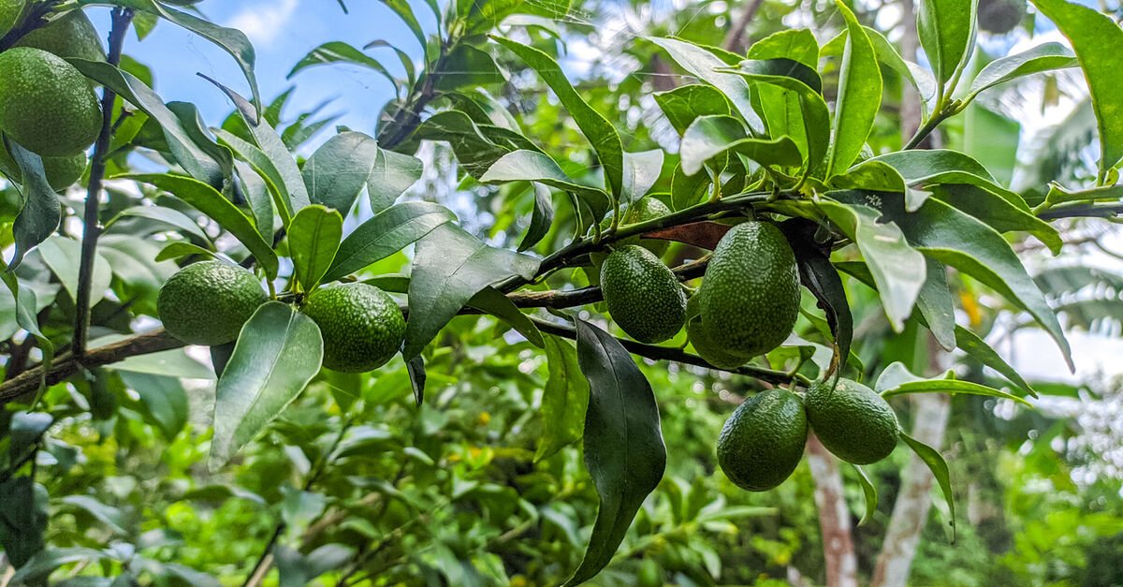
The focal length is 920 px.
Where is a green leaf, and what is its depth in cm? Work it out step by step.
Location: (617, 443)
Endpoints: (599, 571), (610, 335)
Span in pixels = sqrt((610 - 599)**2 + (571 - 335)**2) = 236 px
Actual span ~ 6.5 cm
Distance from the camera = focal length * actual span / span in pixels = 920 * 6.5 / 236 = 25.3 cm
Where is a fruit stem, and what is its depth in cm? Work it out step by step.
Location: (94, 189)
Endpoints: (78, 358), (118, 7)
Span in pixels = sqrt((118 - 78)**2 + (358 - 7)**2) = 353 px
Actual span ~ 10.6 cm
Distance from the camera = focal length * actual span / span in pixels = 920 * 10.6 / 353 = 27.6 cm
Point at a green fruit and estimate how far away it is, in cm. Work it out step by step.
Location: (751, 290)
Endpoints: (742, 354), (759, 222)
Span in pixels = sqrt((759 - 742)**2 + (354 - 222)**2) = 133 px
Actual span ~ 3.2 cm
Distance from the camera = focal length * actual span / span in pixels = 920 * 3.2 / 133 = 22.1 cm
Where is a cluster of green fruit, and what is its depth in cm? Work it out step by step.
Location: (241, 295)
Endpoints: (161, 295), (403, 333)
Span in pixels = sqrt((403 - 161)**2 + (333 - 295)**2) = 245 px
Actual span ~ 6.5 cm
Distance from the camera = focal length * actual span / span in pixels = 920 * 6.5 / 245 = 24.4 cm
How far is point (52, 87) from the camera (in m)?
0.24
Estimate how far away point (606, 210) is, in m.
0.27
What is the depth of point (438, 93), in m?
0.35
